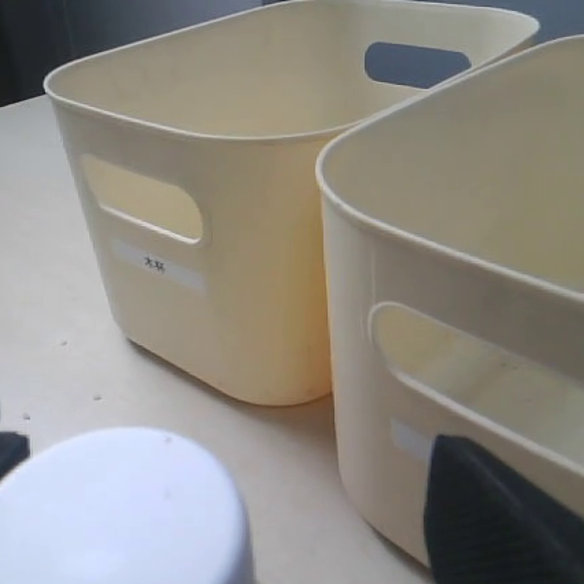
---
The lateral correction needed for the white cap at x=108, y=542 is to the left.
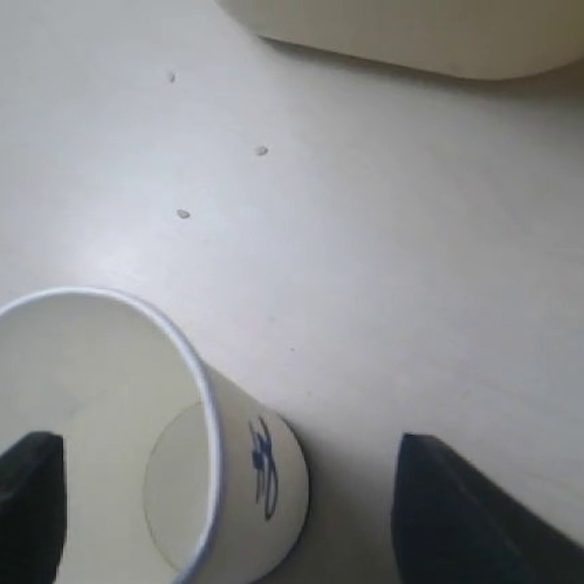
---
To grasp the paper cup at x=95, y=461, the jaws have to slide left.
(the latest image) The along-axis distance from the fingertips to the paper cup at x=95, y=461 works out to 0.065 meters.
